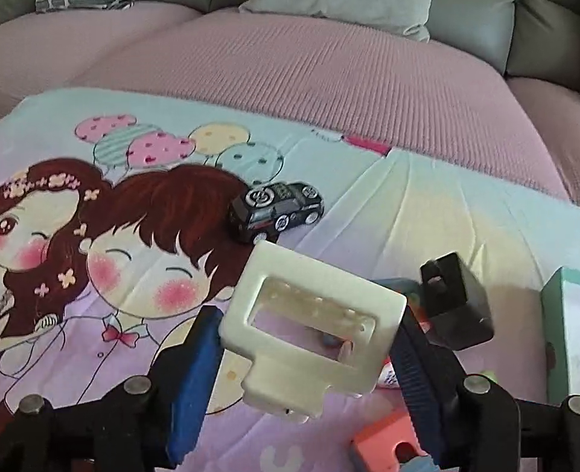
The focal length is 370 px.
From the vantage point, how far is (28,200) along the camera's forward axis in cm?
25.5

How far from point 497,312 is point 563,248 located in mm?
125

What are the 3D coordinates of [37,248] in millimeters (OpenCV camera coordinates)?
(-188, 11, 230)

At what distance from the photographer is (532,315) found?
231 mm

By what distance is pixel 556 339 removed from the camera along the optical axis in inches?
7.71

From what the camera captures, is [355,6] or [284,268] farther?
[355,6]

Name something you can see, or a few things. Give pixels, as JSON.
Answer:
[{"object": "bedsheet", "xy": [2, 408]}]

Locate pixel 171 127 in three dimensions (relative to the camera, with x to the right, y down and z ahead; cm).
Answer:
(-12.0, -10.8, 34.9)

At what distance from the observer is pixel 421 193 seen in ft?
1.025

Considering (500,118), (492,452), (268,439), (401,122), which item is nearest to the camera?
(492,452)

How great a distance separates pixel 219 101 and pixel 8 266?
30.2cm

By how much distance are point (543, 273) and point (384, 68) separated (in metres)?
0.396

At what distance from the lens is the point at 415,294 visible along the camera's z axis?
0.220 metres

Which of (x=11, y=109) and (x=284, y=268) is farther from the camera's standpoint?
(x=11, y=109)

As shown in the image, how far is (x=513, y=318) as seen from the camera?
0.229m

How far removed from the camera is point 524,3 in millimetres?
677

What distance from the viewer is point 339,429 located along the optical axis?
17.9cm

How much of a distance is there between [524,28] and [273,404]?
1.013m
